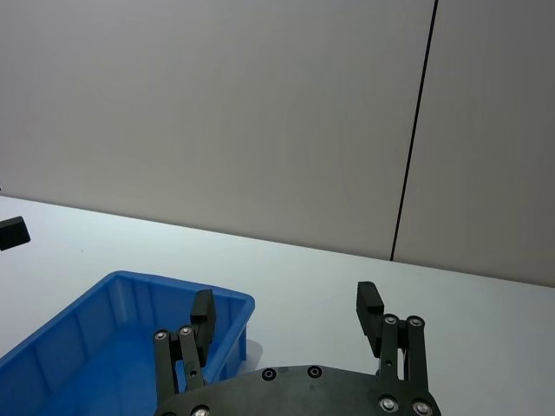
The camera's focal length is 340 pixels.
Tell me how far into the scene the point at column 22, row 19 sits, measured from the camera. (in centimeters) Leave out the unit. 59.1
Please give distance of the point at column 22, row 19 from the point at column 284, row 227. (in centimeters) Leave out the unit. 58.5
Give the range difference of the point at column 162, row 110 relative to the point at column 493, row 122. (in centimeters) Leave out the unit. 13.5
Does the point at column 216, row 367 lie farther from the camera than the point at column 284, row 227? No
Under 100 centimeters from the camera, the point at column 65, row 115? Yes
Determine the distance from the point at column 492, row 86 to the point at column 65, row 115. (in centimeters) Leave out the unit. 71.0
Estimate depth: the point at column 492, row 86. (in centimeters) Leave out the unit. 43.8
